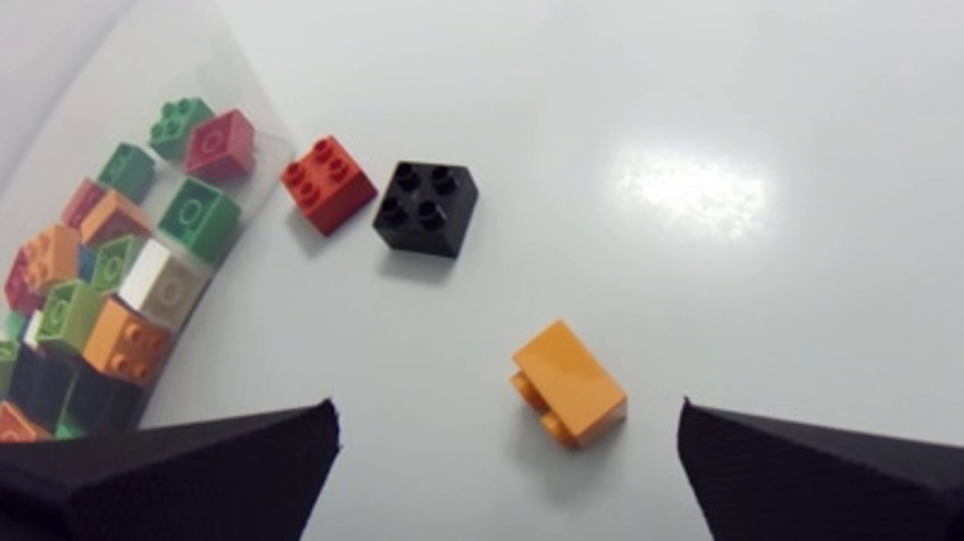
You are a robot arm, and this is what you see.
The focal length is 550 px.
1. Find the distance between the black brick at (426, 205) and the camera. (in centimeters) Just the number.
20.5
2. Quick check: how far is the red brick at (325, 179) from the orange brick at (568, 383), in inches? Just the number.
5.5
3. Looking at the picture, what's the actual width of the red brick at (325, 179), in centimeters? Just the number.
3.2
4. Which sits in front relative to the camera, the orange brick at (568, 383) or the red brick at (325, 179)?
orange brick
